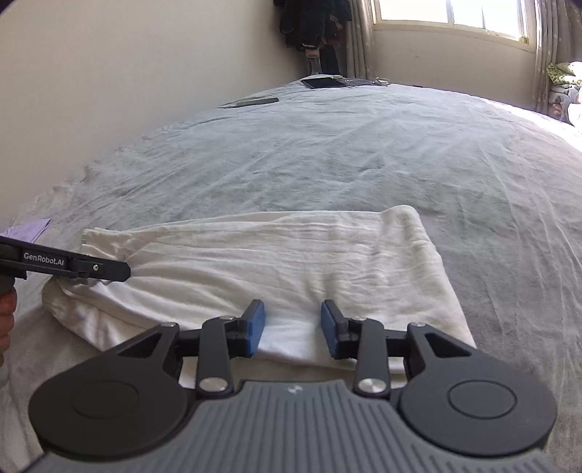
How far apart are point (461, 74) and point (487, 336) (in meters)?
2.321

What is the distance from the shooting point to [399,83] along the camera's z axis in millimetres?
1873

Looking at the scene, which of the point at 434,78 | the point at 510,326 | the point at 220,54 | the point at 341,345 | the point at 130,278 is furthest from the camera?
the point at 434,78

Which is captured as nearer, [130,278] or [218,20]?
[130,278]

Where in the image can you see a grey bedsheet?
[363, 163]

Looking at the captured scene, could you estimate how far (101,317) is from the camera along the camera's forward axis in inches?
6.30

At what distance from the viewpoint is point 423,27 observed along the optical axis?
152.3 centimetres

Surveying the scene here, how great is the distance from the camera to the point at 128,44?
95.8 centimetres

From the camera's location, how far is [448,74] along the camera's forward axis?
1607mm

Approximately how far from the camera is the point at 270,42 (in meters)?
1.719

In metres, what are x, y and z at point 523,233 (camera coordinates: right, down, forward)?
(0.249, -0.010, 0.213)

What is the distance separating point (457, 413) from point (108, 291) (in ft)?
0.718

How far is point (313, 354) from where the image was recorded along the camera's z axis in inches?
5.14

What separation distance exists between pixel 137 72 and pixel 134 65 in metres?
0.049

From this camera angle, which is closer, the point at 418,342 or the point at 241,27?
the point at 418,342

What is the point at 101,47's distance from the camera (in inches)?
33.11

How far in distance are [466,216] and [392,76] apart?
2222mm

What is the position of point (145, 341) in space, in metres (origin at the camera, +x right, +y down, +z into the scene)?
(-0.049, 0.033, 0.076)

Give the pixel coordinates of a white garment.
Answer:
(291, 254)
